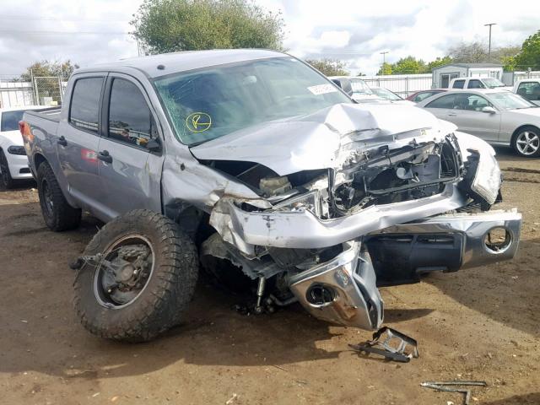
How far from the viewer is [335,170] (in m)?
3.46

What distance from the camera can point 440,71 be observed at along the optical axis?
103ft

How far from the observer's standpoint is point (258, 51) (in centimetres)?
528

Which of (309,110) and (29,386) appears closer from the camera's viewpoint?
(29,386)

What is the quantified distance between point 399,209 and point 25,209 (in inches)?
270

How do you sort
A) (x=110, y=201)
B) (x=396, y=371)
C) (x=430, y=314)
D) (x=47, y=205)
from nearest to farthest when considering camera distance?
(x=396, y=371)
(x=430, y=314)
(x=110, y=201)
(x=47, y=205)

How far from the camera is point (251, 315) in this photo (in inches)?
163

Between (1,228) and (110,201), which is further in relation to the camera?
(1,228)

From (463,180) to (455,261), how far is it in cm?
63

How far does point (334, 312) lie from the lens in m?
3.23

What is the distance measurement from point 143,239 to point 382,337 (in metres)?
1.78

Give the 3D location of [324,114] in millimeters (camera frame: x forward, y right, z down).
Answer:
(3852, 382, -618)

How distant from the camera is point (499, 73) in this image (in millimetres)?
30938

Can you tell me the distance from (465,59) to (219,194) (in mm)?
67191

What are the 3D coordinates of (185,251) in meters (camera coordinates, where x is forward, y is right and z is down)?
(3.65, -0.56, 0.33)

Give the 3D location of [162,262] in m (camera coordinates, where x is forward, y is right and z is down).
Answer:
(3.60, -0.70, 0.40)

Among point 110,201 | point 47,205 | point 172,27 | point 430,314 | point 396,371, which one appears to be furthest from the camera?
point 172,27

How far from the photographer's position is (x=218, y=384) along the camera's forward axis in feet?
10.7

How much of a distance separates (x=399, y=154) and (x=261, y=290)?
132cm

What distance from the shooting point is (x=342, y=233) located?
126 inches

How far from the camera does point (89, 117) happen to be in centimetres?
529

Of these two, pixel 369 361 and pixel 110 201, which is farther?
pixel 110 201

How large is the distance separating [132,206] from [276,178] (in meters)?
1.60
